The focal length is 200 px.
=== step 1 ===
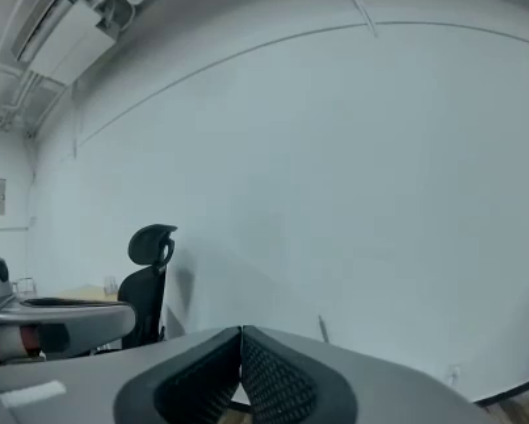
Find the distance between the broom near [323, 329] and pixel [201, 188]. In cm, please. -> The distance is about 96.6 cm.
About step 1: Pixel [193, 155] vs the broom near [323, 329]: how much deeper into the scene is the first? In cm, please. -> That's about 25.5 cm.
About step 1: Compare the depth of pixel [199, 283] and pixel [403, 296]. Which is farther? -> Pixel [199, 283] sits farther back.
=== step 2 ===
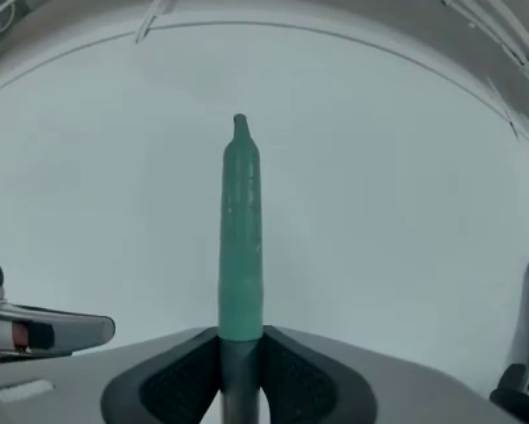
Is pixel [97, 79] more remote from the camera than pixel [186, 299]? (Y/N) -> Y.
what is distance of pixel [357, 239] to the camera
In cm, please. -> Its depth is about 47.4 cm.
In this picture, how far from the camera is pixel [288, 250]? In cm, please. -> It's 44.0 cm away.
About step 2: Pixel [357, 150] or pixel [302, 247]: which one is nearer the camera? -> Pixel [302, 247], I think.
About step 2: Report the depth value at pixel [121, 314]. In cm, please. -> Looks like 34.7 cm.
